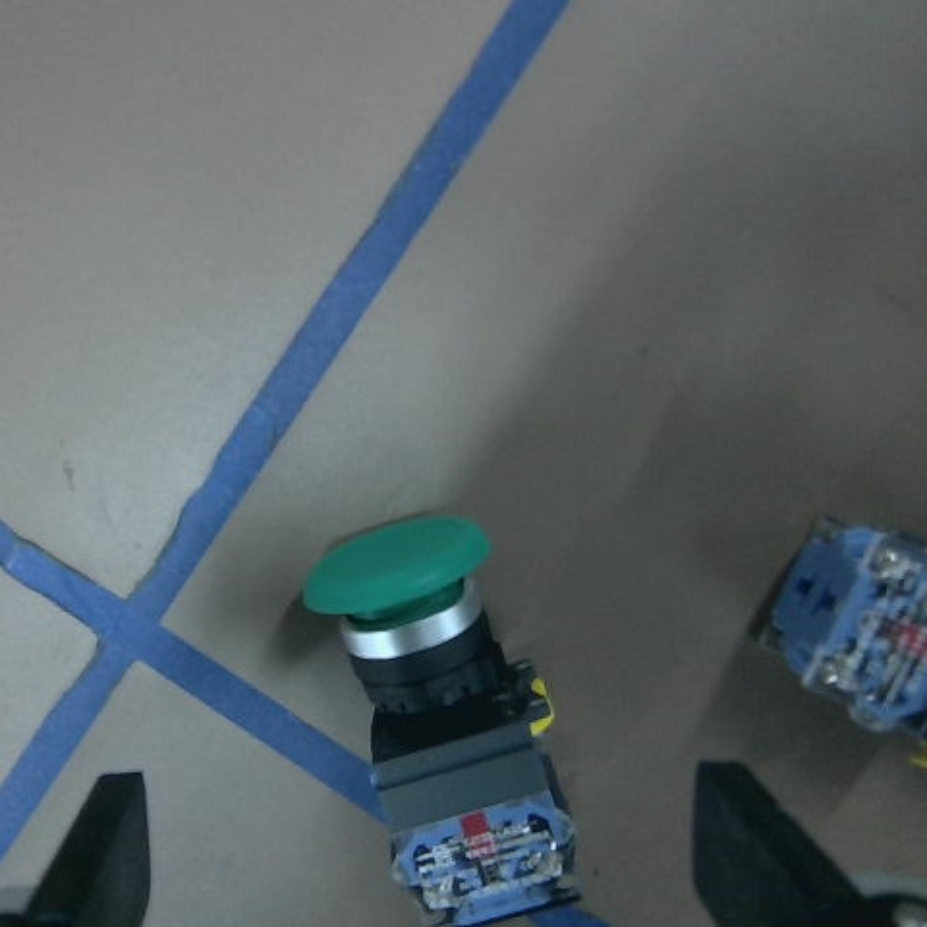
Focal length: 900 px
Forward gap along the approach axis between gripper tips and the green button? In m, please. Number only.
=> 0.012
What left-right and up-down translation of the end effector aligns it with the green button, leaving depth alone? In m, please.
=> left by 0.002 and up by 0.036
